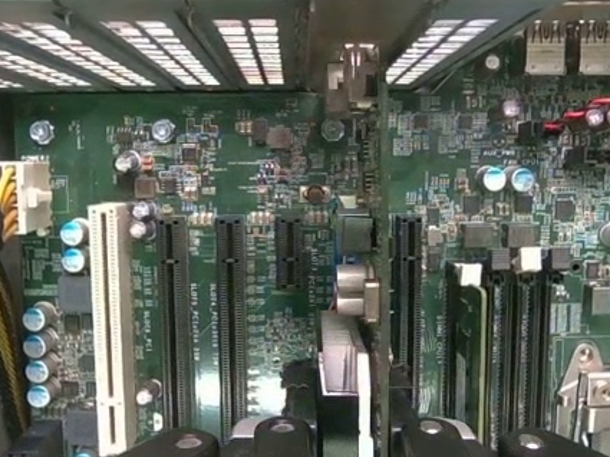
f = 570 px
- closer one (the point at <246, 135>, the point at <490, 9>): The point at <490, 9>
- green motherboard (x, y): <244, 153>
